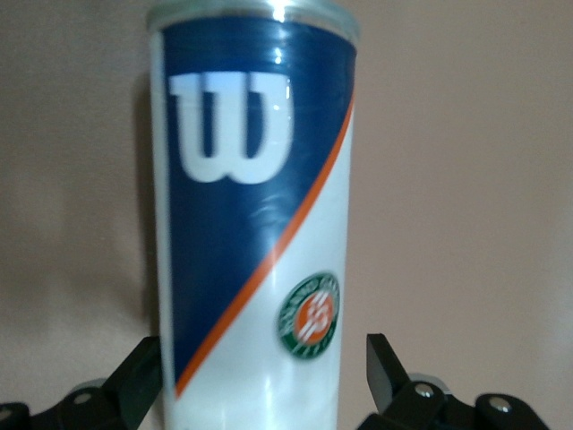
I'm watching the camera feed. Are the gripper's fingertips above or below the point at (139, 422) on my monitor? above
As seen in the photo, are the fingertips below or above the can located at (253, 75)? below
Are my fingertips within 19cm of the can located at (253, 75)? yes
